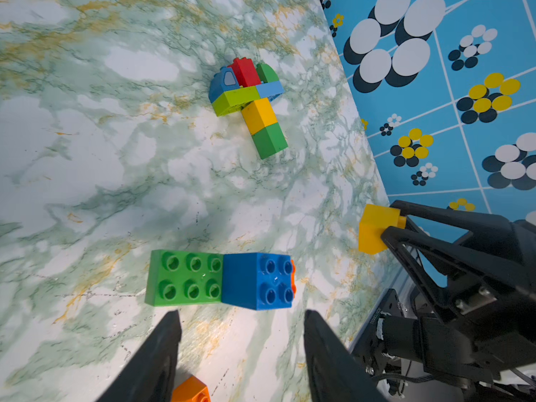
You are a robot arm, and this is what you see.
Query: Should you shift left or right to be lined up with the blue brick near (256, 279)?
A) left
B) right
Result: B
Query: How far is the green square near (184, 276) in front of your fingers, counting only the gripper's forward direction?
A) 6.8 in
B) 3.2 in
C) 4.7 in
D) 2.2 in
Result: D
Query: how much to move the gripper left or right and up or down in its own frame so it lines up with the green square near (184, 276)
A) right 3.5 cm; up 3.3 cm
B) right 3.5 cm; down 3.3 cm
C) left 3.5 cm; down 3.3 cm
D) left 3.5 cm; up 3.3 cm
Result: C
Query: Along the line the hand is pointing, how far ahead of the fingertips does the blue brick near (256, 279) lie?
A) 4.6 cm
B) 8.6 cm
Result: A
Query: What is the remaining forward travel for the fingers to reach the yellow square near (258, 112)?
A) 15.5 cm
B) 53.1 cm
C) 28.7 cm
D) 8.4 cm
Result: C
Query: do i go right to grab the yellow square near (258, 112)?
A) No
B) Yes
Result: B
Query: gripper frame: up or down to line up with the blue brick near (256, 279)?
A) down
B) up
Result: A
